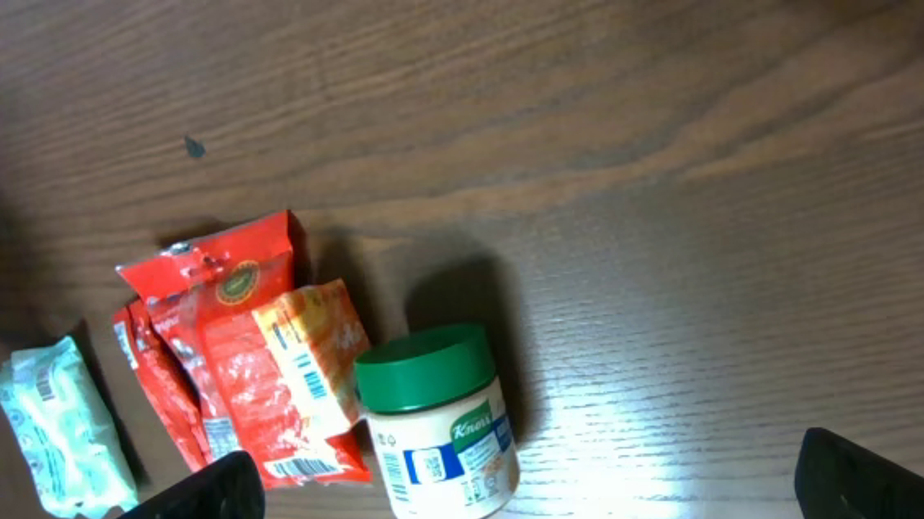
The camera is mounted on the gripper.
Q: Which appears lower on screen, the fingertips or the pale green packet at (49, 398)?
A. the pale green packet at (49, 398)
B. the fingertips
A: B
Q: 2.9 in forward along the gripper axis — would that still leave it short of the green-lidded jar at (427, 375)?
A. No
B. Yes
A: B
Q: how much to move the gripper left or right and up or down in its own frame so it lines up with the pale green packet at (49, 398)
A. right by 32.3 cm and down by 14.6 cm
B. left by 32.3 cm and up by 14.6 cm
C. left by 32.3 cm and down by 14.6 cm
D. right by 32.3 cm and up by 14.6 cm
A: C
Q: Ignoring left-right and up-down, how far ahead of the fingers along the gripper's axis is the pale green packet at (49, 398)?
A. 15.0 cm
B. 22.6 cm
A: B
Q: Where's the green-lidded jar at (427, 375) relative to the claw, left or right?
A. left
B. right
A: A
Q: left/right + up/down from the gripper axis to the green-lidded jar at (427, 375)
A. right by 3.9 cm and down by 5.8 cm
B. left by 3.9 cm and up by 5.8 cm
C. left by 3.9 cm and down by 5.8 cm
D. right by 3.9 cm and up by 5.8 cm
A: C
